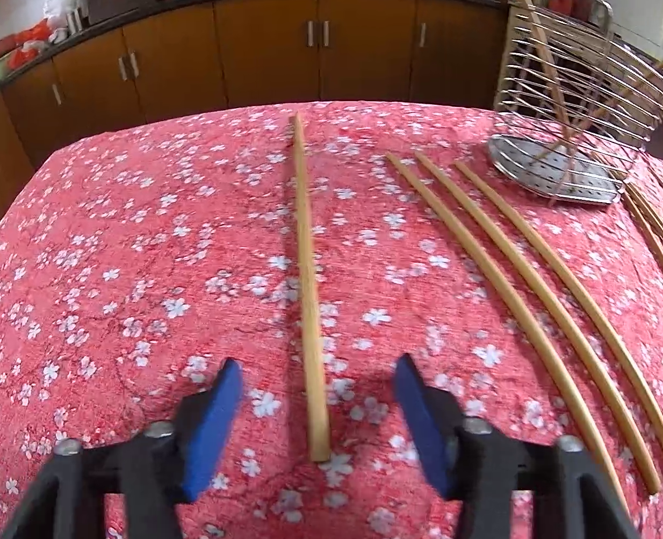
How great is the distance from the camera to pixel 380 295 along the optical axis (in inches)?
5.74

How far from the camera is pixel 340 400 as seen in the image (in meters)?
0.115

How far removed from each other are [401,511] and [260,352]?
3.20 inches

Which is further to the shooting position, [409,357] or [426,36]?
[426,36]

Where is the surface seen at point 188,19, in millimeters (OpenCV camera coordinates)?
(-499, -905, 852)

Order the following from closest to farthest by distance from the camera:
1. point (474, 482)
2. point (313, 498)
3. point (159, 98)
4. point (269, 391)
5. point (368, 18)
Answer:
point (474, 482) < point (313, 498) < point (269, 391) < point (368, 18) < point (159, 98)

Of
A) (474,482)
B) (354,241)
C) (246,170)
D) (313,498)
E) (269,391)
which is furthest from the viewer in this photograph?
(246,170)

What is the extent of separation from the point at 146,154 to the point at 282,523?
10.63 inches

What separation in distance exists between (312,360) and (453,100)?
146.7 centimetres

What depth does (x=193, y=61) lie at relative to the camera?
0.992 m

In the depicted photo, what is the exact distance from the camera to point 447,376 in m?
0.121

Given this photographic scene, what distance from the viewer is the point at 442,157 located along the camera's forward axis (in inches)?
8.86

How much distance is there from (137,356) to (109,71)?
1391mm

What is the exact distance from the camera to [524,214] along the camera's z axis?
0.616ft

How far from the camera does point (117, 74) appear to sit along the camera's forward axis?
94.1cm

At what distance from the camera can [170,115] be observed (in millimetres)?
1146

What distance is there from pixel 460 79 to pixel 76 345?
1499 mm

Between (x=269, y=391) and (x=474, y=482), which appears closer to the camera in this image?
(x=474, y=482)

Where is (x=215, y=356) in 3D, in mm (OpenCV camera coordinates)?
(-47, 35, 125)

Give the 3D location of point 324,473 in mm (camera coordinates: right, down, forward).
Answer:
(-2, 69, 98)

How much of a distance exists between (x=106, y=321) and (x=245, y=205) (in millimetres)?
101

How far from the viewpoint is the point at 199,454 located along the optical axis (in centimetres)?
6.9

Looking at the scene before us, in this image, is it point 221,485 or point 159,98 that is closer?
point 221,485
